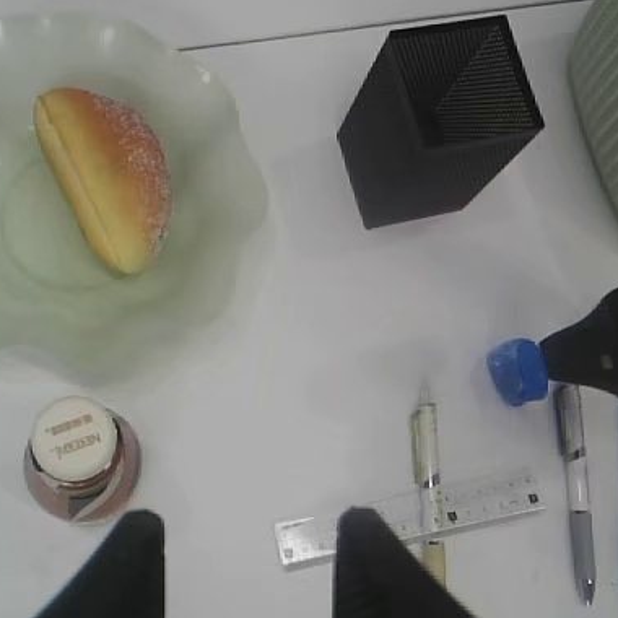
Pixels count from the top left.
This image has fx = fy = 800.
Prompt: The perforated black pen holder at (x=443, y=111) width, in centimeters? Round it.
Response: 12 cm

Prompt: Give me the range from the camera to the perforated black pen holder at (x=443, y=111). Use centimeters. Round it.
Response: 54 cm

